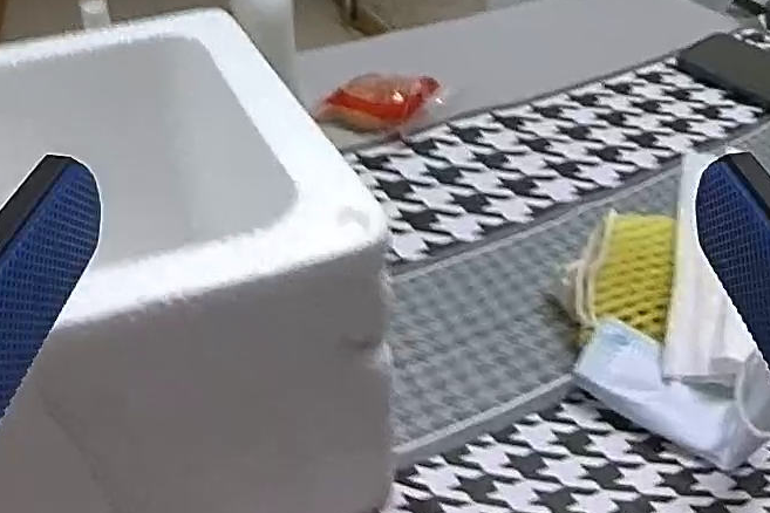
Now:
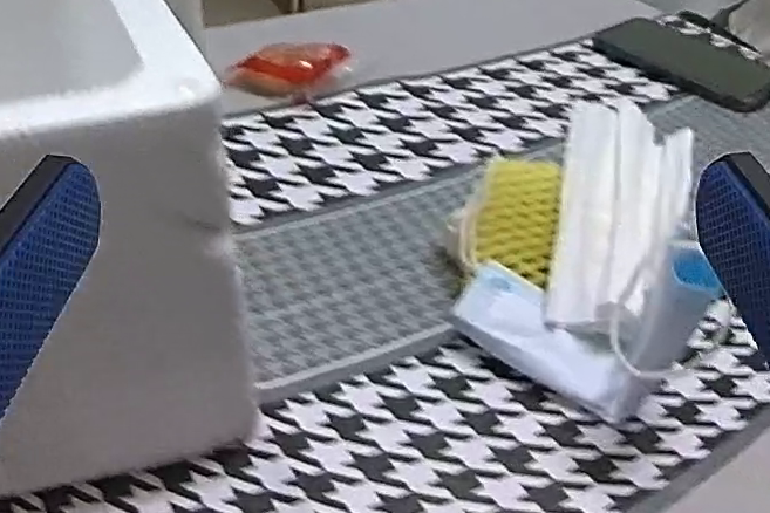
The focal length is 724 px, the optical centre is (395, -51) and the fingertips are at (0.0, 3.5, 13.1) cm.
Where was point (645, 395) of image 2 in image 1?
[757, 443]
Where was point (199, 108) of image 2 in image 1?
[372, 246]
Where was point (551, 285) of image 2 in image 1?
[667, 339]
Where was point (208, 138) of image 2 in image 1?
[373, 268]
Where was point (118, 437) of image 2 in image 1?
out of view
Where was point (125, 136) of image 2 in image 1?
[294, 279]
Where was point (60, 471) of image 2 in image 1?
out of view
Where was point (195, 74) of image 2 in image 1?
[356, 203]
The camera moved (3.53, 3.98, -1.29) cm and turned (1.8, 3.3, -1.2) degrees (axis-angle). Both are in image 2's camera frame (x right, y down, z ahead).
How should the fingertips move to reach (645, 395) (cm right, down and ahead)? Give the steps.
Same point in image 1: (757, 443)
Lens distortion: too large to triangulate
Estimated depth ~ 23.8 cm
Right of the camera ~ 10.1 cm
Down from the camera ~ 18.0 cm
From the fingertips = (right, down, depth) - fingertips = (10.1, 18.0, 23.8) - (0.0, 3.5, 13.1) = (10.1, 14.5, 10.7) cm
Is that point where the fingertips would close? no
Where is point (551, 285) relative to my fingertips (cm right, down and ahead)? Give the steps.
Same point in image 1: (667, 339)
Lens distortion: too large to triangulate
Estimated depth ~ 28.9 cm
Right of the camera ~ 6.9 cm
Down from the camera ~ 14.8 cm
From the fingertips = (right, down, depth) - fingertips = (6.9, 14.8, 28.9) - (0.0, 3.5, 13.1) = (6.9, 11.3, 15.8) cm
Is that point where the fingertips would close? no
